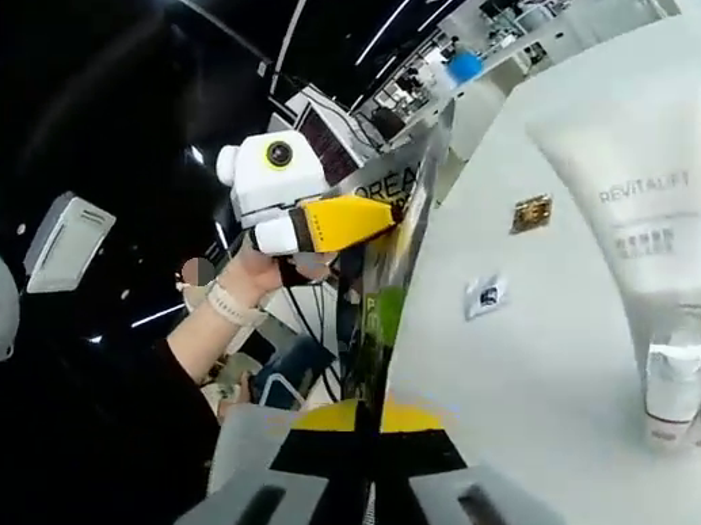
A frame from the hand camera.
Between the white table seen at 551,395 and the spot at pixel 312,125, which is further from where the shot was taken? The spot at pixel 312,125.
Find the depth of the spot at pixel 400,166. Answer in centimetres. 11.5 cm.
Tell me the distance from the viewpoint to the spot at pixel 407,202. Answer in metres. 0.112 m.
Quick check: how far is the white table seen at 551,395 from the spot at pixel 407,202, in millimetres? 182 mm.
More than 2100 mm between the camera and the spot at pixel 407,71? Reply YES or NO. YES.
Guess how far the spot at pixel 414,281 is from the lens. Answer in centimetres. 47.3 cm.
